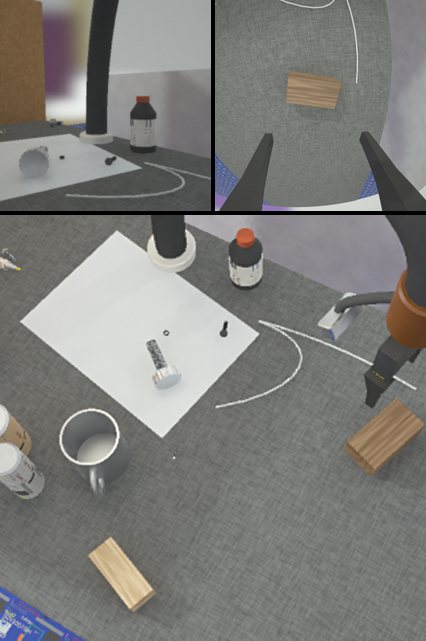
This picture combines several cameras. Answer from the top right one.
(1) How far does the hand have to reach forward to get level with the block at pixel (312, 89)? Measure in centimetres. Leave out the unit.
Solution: 15.9
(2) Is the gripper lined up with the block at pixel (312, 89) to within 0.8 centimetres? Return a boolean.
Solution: false
